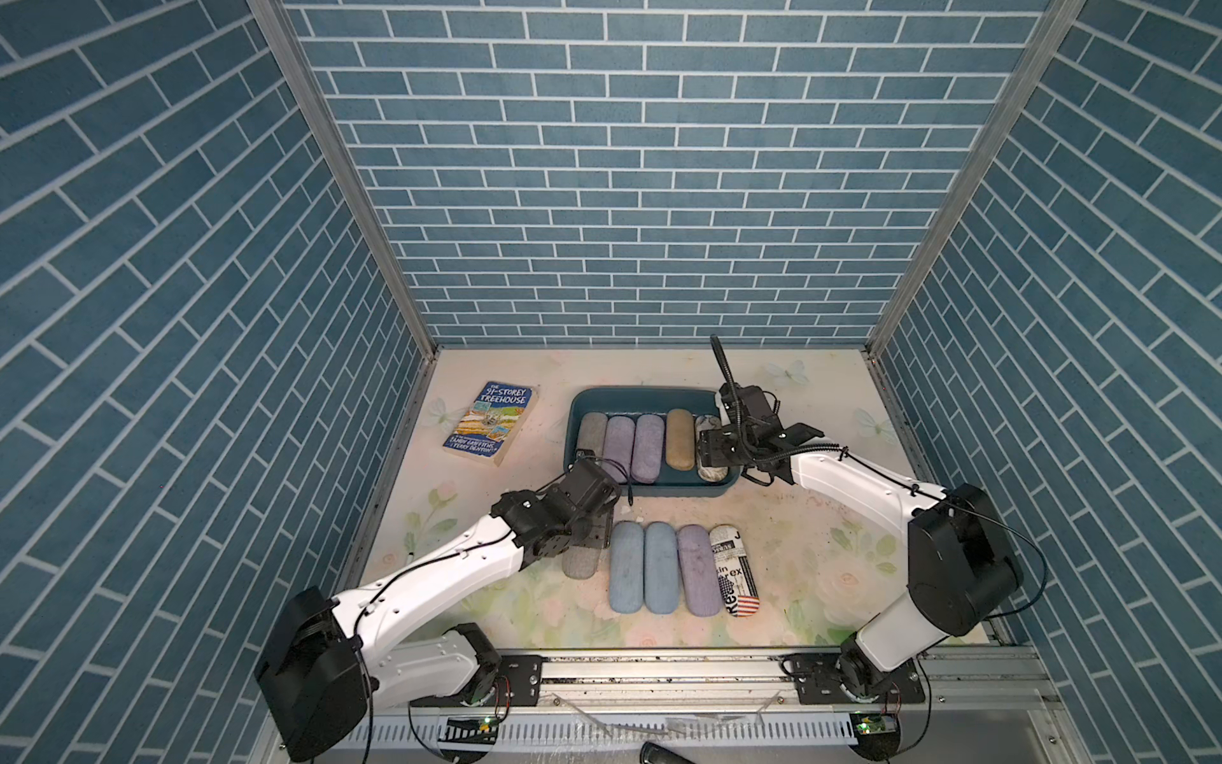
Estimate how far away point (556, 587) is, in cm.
84.8
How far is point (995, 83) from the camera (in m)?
0.802
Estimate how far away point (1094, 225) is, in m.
0.674
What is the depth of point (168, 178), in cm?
56.5
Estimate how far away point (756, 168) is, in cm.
90.7
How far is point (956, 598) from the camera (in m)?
0.448
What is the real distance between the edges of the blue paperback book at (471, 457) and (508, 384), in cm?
19.3
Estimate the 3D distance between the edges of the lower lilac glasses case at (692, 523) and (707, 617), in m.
0.163
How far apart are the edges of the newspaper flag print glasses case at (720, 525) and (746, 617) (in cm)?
15.9
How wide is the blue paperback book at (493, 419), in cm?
14.6
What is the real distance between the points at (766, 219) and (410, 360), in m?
0.924
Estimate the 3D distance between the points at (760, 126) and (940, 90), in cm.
30.4
